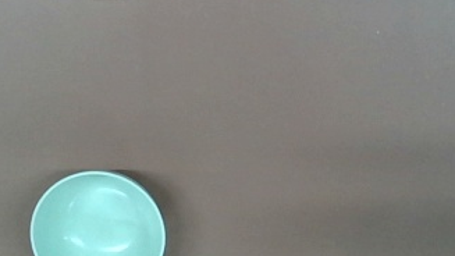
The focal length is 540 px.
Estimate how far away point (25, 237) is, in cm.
59.5
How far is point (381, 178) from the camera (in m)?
0.579
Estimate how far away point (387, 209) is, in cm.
58.4
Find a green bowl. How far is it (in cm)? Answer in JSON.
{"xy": [98, 234], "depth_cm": 58.1}
